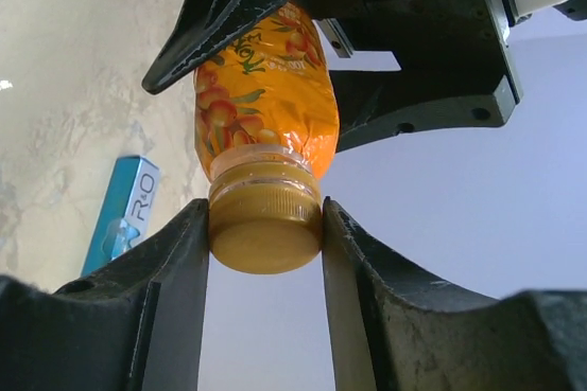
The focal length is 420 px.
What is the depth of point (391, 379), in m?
0.066
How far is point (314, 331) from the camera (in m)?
0.666
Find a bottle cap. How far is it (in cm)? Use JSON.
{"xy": [264, 202], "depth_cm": 13.0}
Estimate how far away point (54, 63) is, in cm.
47.6
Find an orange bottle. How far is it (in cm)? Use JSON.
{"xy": [266, 116], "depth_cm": 15.0}
